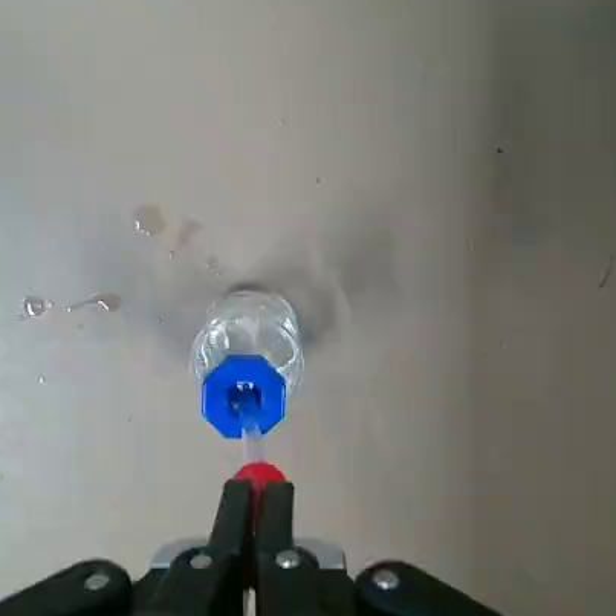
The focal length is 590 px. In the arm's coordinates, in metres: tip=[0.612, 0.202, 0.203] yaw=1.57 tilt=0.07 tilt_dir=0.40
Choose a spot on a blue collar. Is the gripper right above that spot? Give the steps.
Blue collar: pixel (246, 395)
Spot straight below the gripper: (267, 395)
Error right in the image ≈ -0.009 m
Error up in the image ≈ -0.001 m
Image right, in the arm's axes = (cos(yaw), sin(yaw)) = (cos(1.57), sin(1.57)) = (0.001, 1.000)
Image up, in the arm's axes = (-sin(yaw), cos(yaw)) = (-1.000, 0.001)
Move = error right × image right + error up × image up = -0.009 × (0.001, 1.000) + (-0.001) × (-1.000, 0.001) = (0.001, -0.009) m
Target = tip + move = (0.612, 0.202) + (0.001, -0.009) = (0.613, 0.193) m
Length of the move = √(0.001² + (-0.009)²) = 0.009 m
Lined up (within 0.02 m)? 0.009 < 0.02, so yes
